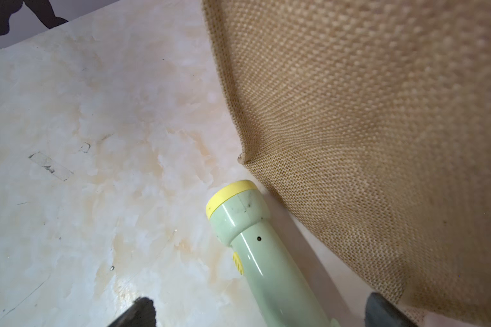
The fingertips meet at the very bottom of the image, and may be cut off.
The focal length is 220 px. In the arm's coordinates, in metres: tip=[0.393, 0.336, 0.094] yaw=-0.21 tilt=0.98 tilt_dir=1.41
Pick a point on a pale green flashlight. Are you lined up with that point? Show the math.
Pale green flashlight: pixel (270, 274)
Spot straight below the gripper: (266, 311)
Gap right in the image ≈ 0.003 m
Gap up in the image ≈ 0.020 m
Image right, in the arm's axes = (cos(yaw), sin(yaw)) = (cos(-0.21), sin(-0.21)) = (0.978, -0.208)
Image up, in the arm's axes = (-sin(yaw), cos(yaw)) = (0.208, 0.978)
Move = gap right · image right + gap up · image up = 0.003 · (0.978, -0.208) + 0.020 · (0.208, 0.978) = (0.007, 0.019) m
Target = tip + move = (0.393, 0.336) + (0.007, 0.019) = (0.400, 0.355) m
Length of the move = √(0.007² + 0.019²) = 0.02025 m
Lined up (within 0.02 m)? 0.02025 ≥ 0.02, so no
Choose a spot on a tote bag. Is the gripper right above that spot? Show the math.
Tote bag: pixel (394, 134)
Spot straight below the gripper: (266, 311)
Gap right in the image ≈ 0.053 m
Gap up in the image ≈ 0.054 m
Image right, in the arm's axes = (cos(yaw), sin(yaw)) = (cos(-0.21), sin(-0.21)) = (0.978, -0.208)
Image up, in the arm's axes = (-sin(yaw), cos(yaw)) = (0.208, 0.978)
Move = gap right · image right + gap up · image up = 0.053 · (0.978, -0.208) + 0.054 · (0.208, 0.978) = (0.063, 0.042) m
Target = tip + move = (0.393, 0.336) + (0.063, 0.042) = (0.456, 0.378) m
Length of the move = √(0.063² + 0.042²) = 0.076 m
Lined up (within 0.02 m)? 0.076 ≥ 0.02, so no
